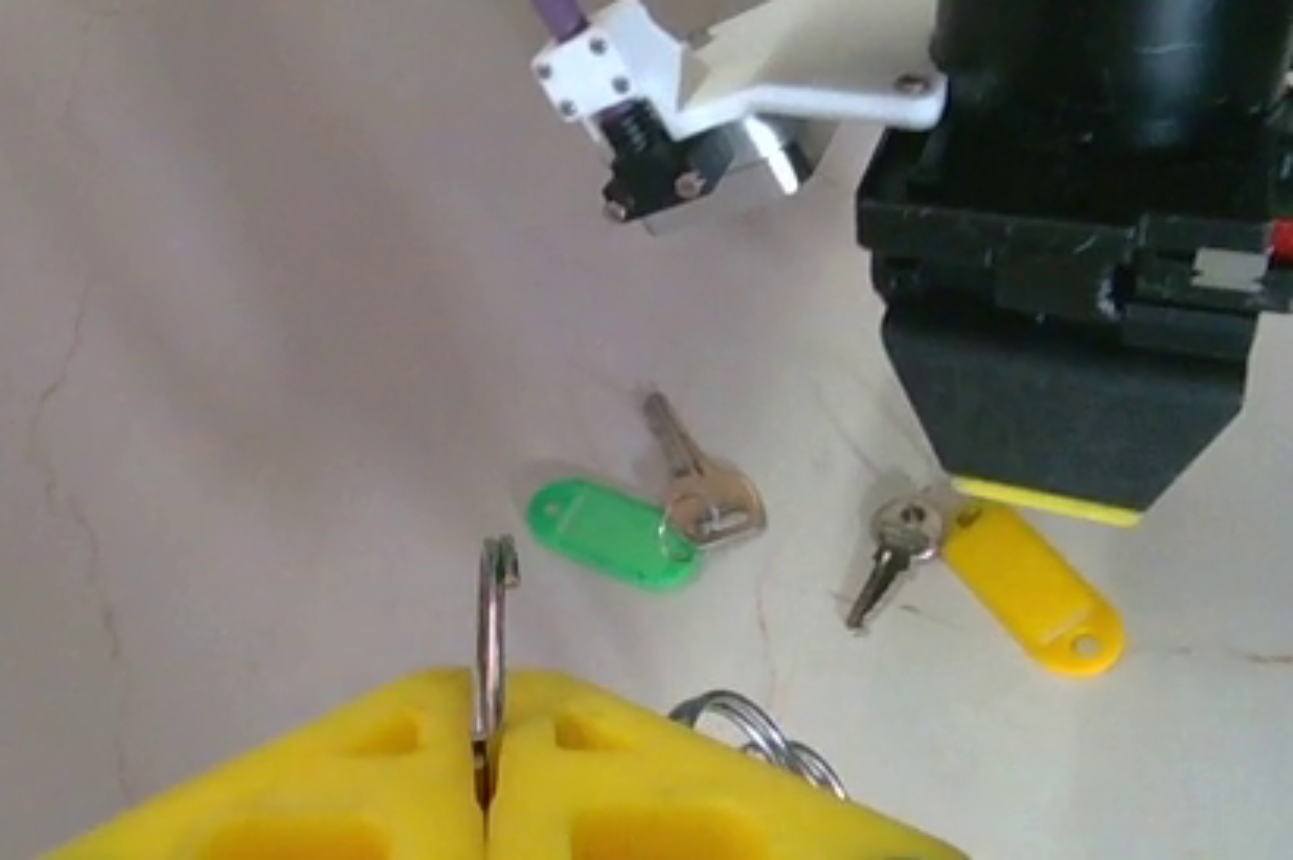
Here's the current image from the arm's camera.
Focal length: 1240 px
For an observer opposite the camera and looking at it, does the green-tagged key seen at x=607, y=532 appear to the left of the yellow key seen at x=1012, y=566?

no

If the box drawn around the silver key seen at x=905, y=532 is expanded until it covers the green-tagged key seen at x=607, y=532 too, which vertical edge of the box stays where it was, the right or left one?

right

